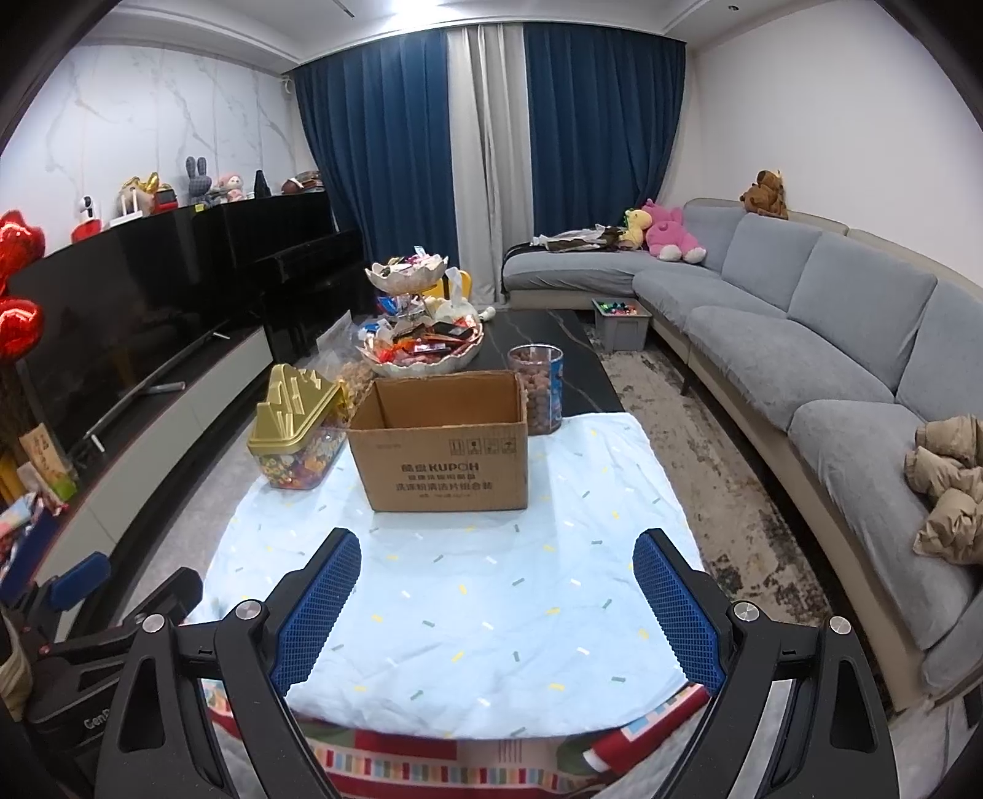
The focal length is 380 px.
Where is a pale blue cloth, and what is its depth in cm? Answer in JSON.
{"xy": [507, 622], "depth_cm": 38.5}
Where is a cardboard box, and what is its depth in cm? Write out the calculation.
Location: (442, 442)
Opposite edges: (350, 445), (527, 439)
Size in pixels = √((527 - 350)² + (445 - 439)²) = 177 px
True size ≈ 22.7 cm
Depth = focal length · true size / size in pixels = 380 · 22.7 / 177 = 48.7 cm
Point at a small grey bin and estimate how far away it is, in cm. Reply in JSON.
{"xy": [619, 334], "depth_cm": 185.1}
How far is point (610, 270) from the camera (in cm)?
193.9
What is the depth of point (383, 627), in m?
0.382
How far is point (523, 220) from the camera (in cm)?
255.4
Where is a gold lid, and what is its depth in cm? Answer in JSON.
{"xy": [301, 397], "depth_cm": 59.1}
